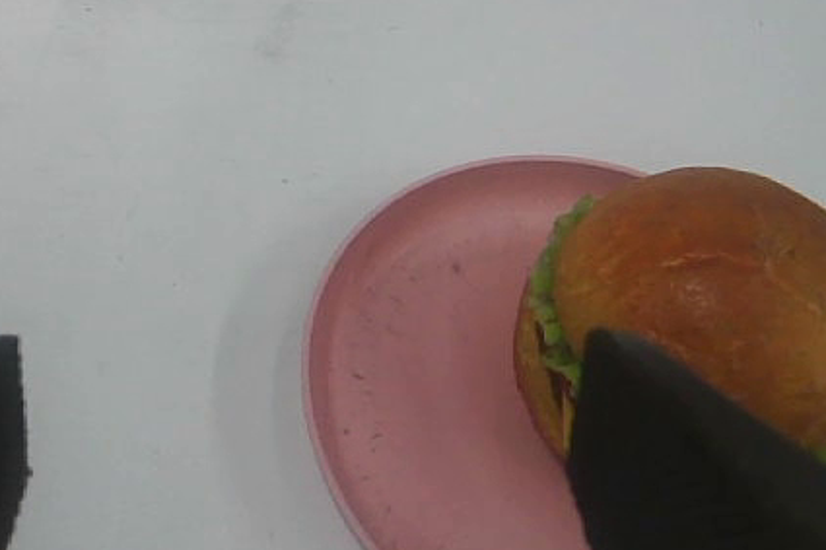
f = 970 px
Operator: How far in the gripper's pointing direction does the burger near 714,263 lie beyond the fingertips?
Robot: 16.9 cm
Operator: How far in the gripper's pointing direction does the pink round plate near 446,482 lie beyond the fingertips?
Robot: 18.8 cm
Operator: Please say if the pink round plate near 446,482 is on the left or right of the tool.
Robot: Right
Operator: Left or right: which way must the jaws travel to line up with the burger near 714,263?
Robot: Right
